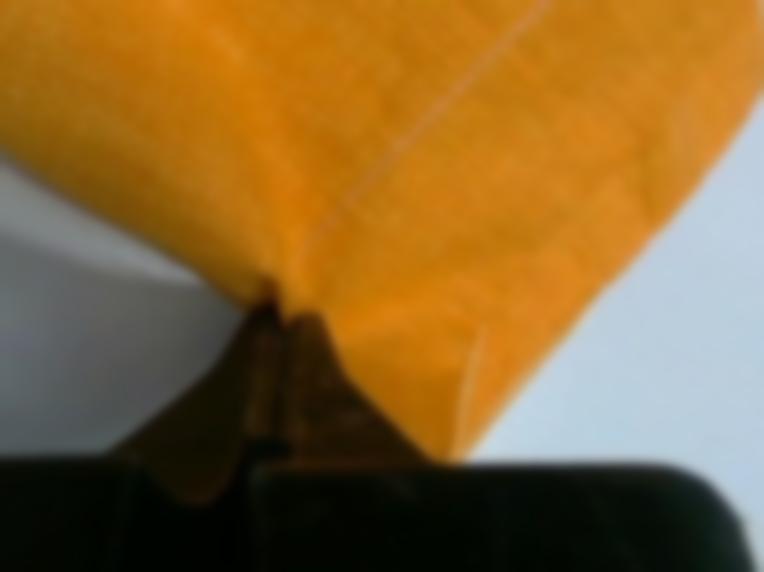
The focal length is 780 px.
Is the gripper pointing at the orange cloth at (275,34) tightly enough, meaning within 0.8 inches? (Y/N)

N.

